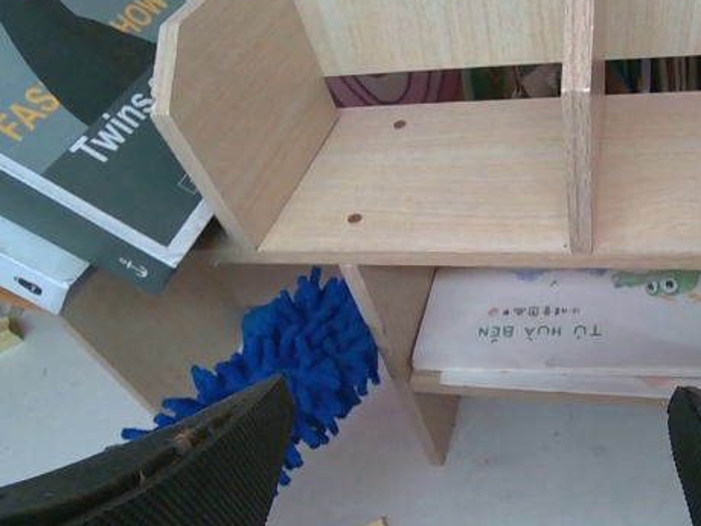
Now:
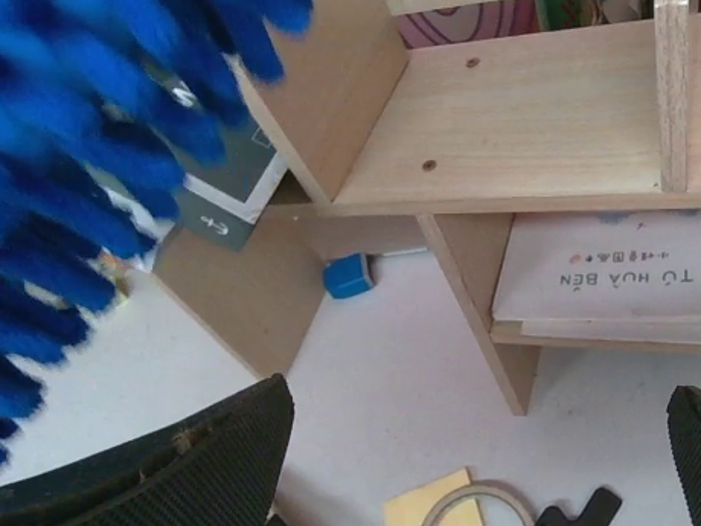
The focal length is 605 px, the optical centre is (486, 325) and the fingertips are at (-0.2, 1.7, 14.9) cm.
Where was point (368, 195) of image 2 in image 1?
[293, 244]
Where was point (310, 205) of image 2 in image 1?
[234, 251]
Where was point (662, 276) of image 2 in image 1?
[573, 330]
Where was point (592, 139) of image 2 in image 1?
[508, 201]
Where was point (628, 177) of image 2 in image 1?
[541, 238]
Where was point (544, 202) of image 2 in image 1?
[465, 257]
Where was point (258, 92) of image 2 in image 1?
[185, 137]
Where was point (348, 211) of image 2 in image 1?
[272, 258]
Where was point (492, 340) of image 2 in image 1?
[412, 389]
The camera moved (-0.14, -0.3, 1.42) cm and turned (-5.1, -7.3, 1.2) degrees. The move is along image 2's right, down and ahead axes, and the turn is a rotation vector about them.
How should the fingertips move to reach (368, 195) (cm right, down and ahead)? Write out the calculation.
Same point in image 1: (293, 244)
Lens distortion: small
Without the rotation = (293, 244) rotated by (5.1, 7.3, -1.2) degrees = (371, 195)
Disparity in x = 371 - 368 = 3 px, too small to triangulate
Depth ~ 33.0 cm
Right of the camera = (x - centre x) * depth / focal length = (368 - 486) * 33.0 / 605 = -6.4 cm
Down from the camera = (y - centre y) * depth / focal length = (195 - 325) * 33.0 / 605 = -7.1 cm
Offset = (right, down, depth) - fingertips = (-6.4, -7.1, 33.0) - (-0.2, 1.7, 14.9) = (-6.2, -8.8, 18.1) cm
Would the fingertips close on that exact spot? no
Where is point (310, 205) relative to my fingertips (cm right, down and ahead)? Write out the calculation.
Same point in image 1: (234, 251)
Lens distortion: small
Without the rotation = (234, 251) rotated by (5.1, 7.3, -1.2) degrees = (316, 204)
Disparity in x = 316 - 310 = 6 px, too small to triangulate
Depth ~ 33.9 cm
Right of the camera = (x - centre x) * depth / focal length = (310 - 486) * 33.9 / 605 = -9.9 cm
Down from the camera = (y - centre y) * depth / focal length = (205 - 325) * 33.9 / 605 = -6.7 cm
Offset = (right, down, depth) - fingertips = (-9.9, -6.7, 33.9) - (-0.2, 1.7, 14.9) = (-9.7, -8.4, 19.0) cm
Would the fingertips close on that exact spot? no
